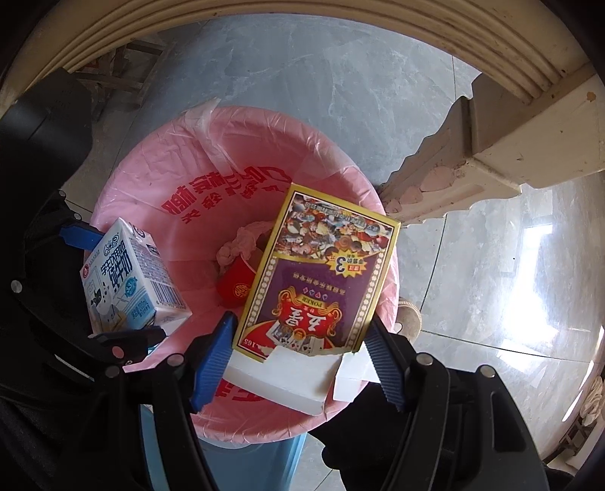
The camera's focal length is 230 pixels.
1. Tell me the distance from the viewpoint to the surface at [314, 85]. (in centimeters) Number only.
40.3
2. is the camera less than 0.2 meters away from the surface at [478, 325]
No
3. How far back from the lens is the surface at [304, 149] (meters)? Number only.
0.136
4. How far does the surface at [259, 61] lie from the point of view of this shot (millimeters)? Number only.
410
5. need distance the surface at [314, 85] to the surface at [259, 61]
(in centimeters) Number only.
16.7
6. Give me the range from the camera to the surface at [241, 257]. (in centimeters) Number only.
33.3
